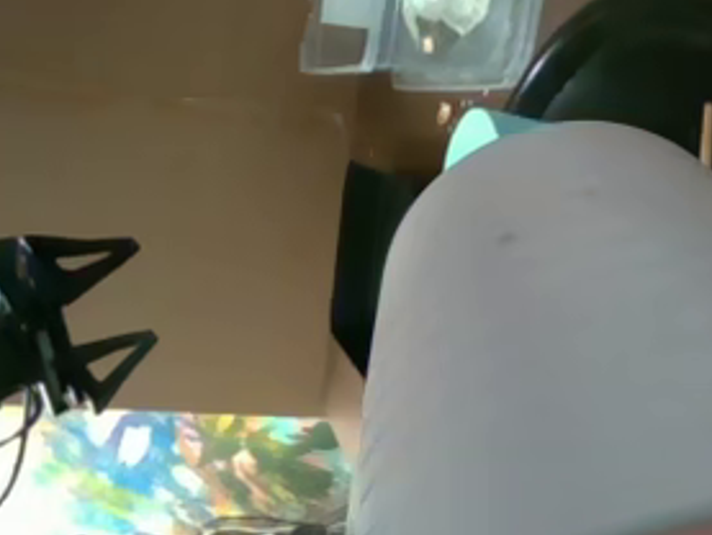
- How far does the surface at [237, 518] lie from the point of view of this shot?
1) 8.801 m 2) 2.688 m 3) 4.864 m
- 2
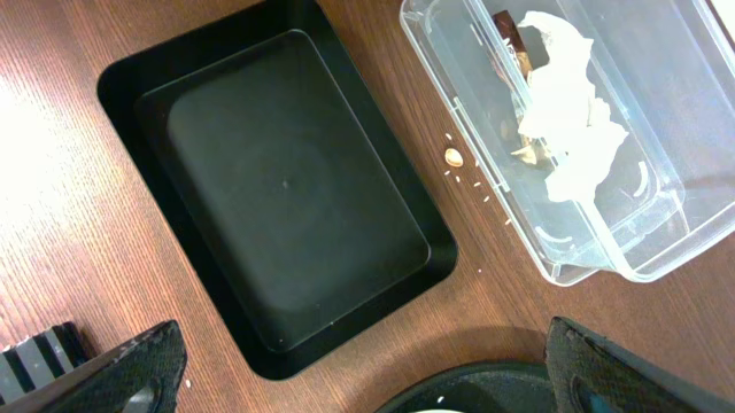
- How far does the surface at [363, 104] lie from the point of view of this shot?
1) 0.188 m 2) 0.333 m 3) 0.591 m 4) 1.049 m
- 2
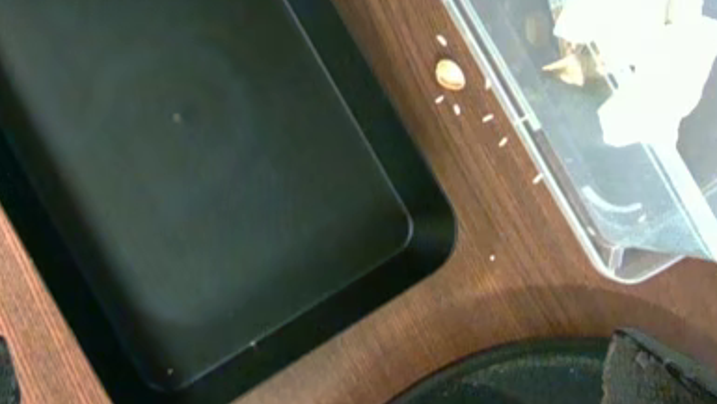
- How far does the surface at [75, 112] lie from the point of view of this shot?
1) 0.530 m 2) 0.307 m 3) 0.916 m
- 2
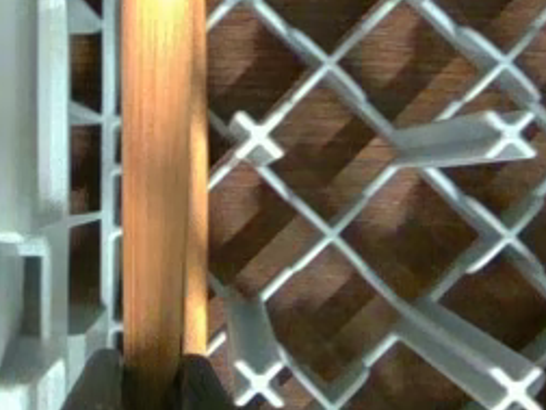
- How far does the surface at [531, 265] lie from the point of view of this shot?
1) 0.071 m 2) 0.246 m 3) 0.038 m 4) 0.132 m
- 2
